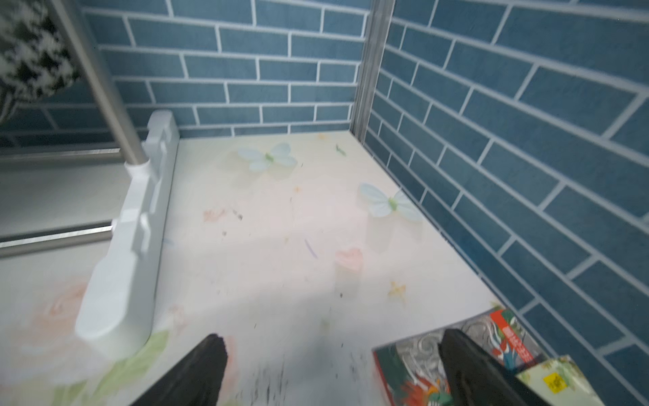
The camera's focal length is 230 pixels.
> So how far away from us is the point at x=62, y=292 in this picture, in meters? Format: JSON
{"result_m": 0.220}
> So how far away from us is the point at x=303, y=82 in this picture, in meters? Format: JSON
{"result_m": 0.491}
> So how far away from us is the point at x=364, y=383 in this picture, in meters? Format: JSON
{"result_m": 0.201}
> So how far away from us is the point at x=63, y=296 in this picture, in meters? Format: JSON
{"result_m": 0.217}
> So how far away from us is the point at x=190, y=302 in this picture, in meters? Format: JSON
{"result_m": 0.226}
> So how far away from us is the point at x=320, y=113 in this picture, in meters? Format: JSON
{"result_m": 0.550}
